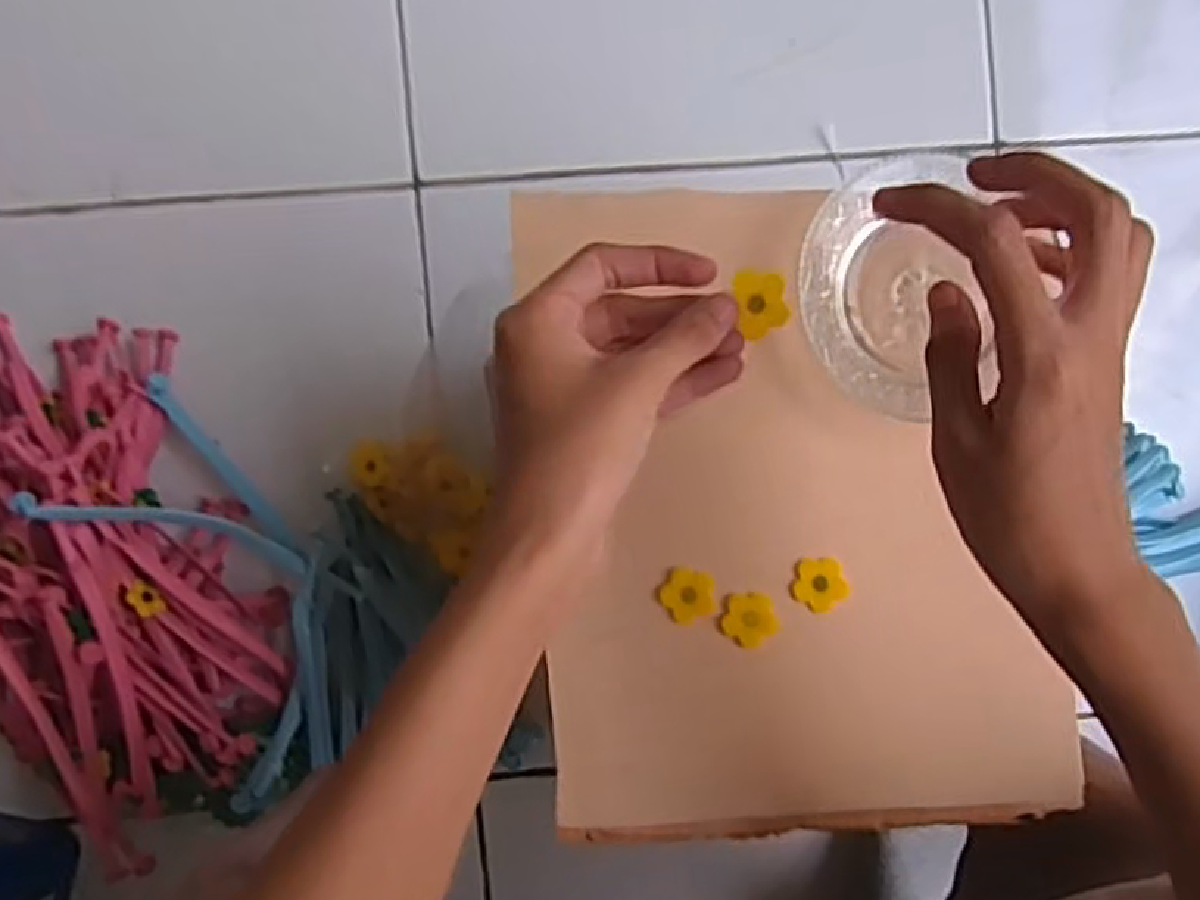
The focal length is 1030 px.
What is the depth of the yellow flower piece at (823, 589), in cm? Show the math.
Edge pixels: (788, 586), (850, 586)
Real span: about 2.8 cm
Span in pixels = 850 - 788 = 62 px
Distance from the camera = focal length * real span / span in pixels = 1030 * 2.8 / 62 = 46.5 cm
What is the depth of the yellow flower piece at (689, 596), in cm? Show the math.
Edge pixels: (655, 596), (716, 596)
Real span: about 2.7 cm
Span in pixels = 716 - 655 = 61 px
Distance from the camera = focal length * real span / span in pixels = 1030 * 2.7 / 61 = 45.6 cm
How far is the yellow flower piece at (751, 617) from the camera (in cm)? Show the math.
Edge pixels: (716, 621), (779, 621)
Real span: about 2.8 cm
Span in pixels = 779 - 716 = 63 px
Distance from the camera = focal length * real span / span in pixels = 1030 * 2.8 / 63 = 45.8 cm
